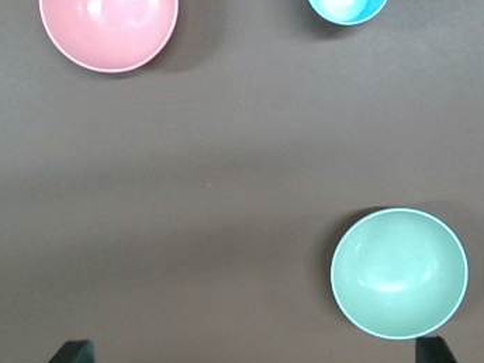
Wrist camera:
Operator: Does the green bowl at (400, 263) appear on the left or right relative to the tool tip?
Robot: To grasp the green bowl at (400, 263), the jaws have to slide right.
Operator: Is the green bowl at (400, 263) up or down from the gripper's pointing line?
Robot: To aim directly at the green bowl at (400, 263), the end effector must shift, in its own frame, down.
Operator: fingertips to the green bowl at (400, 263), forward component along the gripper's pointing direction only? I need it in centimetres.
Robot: The remaining forward travel before the fingers are even with the green bowl at (400, 263) is 40.6 cm.
